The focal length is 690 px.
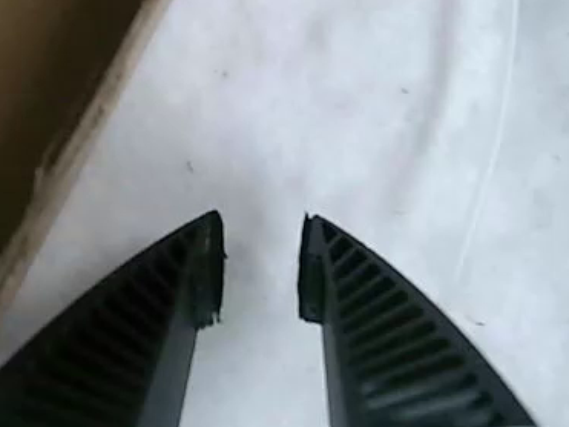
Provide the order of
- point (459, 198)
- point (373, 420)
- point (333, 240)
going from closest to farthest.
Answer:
1. point (373, 420)
2. point (333, 240)
3. point (459, 198)

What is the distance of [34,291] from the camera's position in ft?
0.509

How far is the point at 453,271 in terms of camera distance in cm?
17.5

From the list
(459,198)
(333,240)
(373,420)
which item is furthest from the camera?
(459,198)

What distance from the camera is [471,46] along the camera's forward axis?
17.0 cm

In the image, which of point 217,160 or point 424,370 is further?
point 217,160

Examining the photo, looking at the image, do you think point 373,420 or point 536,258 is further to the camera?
point 536,258

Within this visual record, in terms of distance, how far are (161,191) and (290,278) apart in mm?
36

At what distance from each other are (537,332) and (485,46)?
74mm

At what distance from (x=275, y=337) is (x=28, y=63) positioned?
8.3 cm

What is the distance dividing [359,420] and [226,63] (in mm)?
97

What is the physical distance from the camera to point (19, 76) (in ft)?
0.491

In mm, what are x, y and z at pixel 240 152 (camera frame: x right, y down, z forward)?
(-10, -14, 161)

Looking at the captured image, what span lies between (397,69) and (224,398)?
0.088 m

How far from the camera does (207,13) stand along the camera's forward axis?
16.1 cm

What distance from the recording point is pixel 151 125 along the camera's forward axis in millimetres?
158

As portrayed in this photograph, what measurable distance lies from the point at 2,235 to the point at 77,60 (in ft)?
0.137

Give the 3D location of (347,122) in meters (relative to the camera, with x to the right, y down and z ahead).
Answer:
(0.015, -0.022, 0.166)

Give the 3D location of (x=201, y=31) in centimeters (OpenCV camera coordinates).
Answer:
(-1.9, -4.3, 16.0)

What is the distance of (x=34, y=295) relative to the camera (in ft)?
0.509

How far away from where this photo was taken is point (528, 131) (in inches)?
7.02

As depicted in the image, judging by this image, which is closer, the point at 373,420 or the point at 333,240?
the point at 373,420

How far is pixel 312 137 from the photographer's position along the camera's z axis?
0.541 feet
